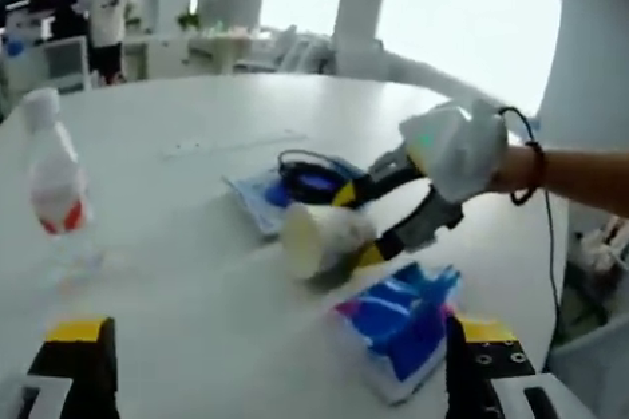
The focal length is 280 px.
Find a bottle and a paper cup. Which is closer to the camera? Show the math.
Bottle: at (58, 174), depth ≈ 16.6 cm
Paper cup: at (319, 236), depth ≈ 23.8 cm
Compare the depths: 16.6 < 23.8
Closer: bottle
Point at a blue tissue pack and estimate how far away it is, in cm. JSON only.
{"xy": [394, 323], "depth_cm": 21.2}
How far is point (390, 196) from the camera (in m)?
0.426
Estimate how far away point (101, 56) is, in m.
1.847
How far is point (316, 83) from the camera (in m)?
1.078
